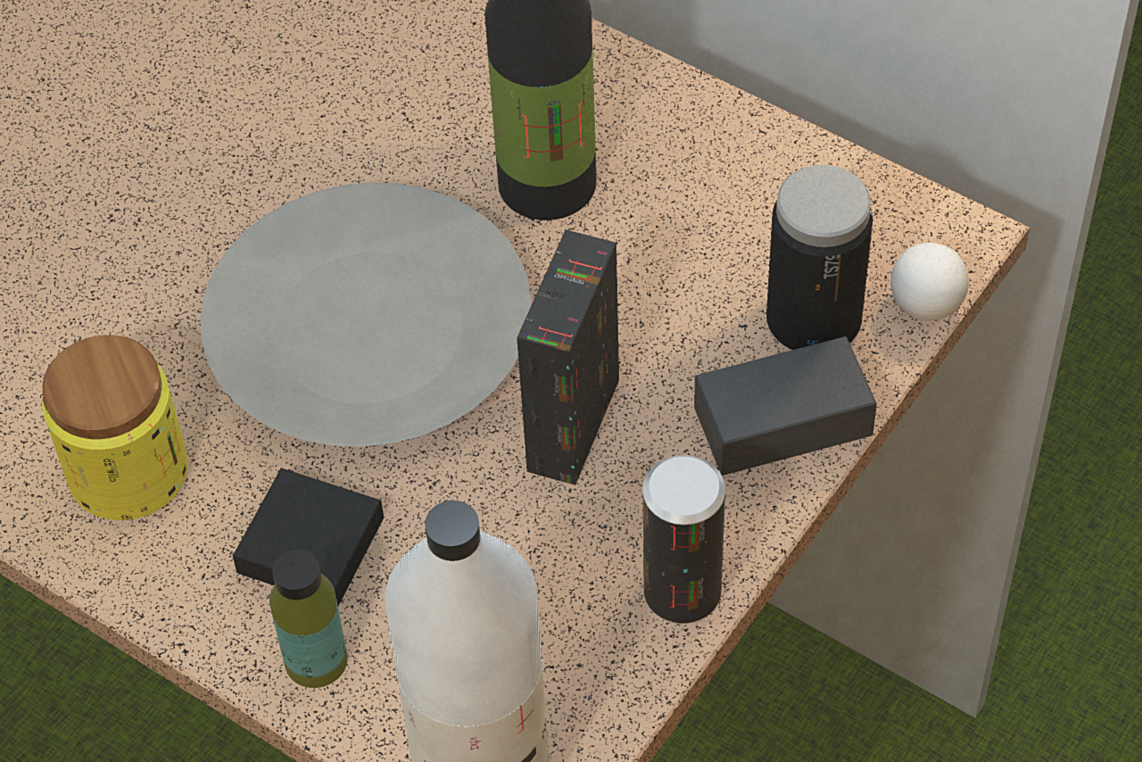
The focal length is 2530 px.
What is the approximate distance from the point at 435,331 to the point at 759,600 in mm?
321

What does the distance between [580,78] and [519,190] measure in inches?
4.91

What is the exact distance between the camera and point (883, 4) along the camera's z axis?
196.9 cm

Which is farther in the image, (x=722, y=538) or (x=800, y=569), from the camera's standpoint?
(x=800, y=569)

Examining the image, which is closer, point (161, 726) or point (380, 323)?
point (380, 323)

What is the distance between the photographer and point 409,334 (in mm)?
1863

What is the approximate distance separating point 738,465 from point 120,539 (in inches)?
17.15

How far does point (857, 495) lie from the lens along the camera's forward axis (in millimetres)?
2510

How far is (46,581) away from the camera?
1753mm

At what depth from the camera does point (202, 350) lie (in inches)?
73.42

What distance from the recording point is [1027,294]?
2.120 m

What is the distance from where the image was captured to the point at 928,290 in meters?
1.820

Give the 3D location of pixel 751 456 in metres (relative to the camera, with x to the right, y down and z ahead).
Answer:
(0.127, 0.053, 1.777)

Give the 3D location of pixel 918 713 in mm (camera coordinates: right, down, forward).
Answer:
(370, 354, 2695)

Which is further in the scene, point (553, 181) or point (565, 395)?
point (553, 181)

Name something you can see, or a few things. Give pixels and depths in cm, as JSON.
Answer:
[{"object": "block", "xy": [784, 405], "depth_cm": 177.0}, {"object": "can", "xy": [682, 538], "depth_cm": 162.6}]

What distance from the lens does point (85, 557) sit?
5.785 feet

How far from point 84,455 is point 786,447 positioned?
485mm
